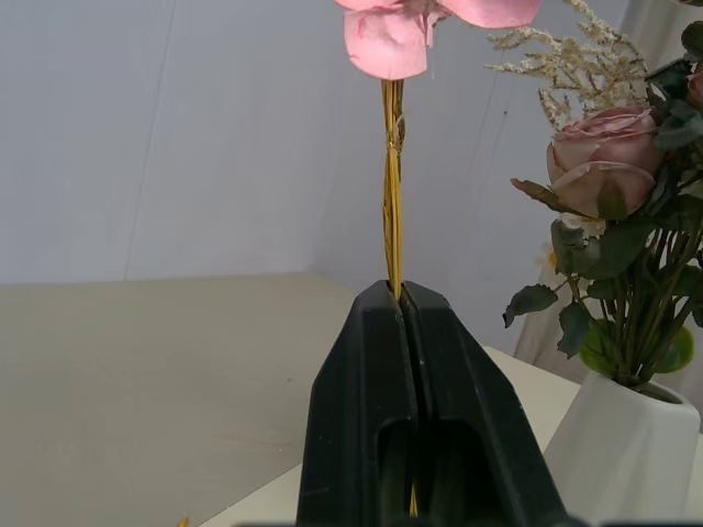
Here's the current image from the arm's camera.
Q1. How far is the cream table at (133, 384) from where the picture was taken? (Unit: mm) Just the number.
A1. 364

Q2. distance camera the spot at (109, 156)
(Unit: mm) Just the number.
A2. 529

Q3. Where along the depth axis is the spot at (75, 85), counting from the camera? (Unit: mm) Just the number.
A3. 478

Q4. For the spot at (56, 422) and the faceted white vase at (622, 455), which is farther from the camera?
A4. spot at (56, 422)

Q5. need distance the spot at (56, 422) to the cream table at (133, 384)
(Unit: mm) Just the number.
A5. 71

